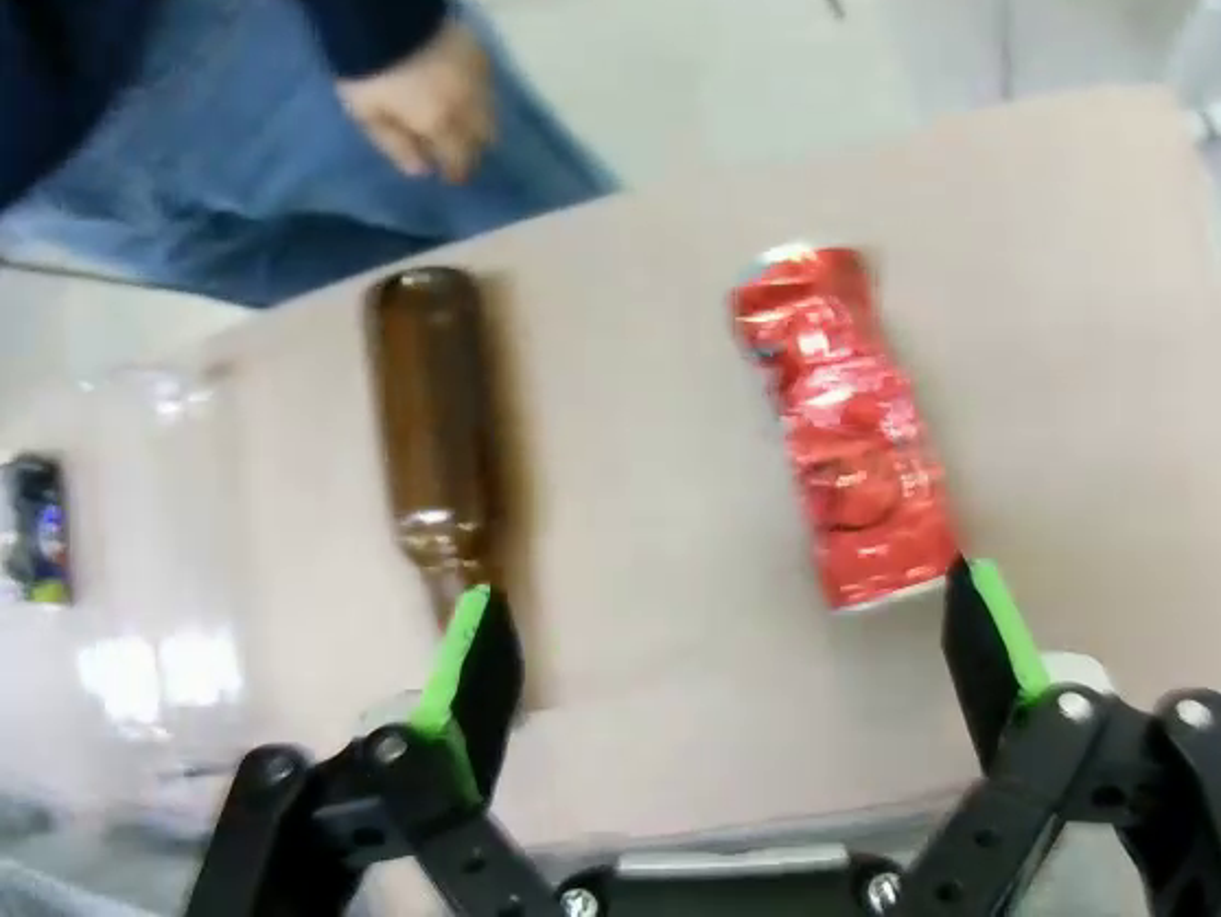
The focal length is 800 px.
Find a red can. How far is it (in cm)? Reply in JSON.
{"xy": [867, 469], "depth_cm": 26.2}
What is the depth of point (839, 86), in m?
1.239
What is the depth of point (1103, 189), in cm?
28.6
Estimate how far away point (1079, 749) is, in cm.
8.6
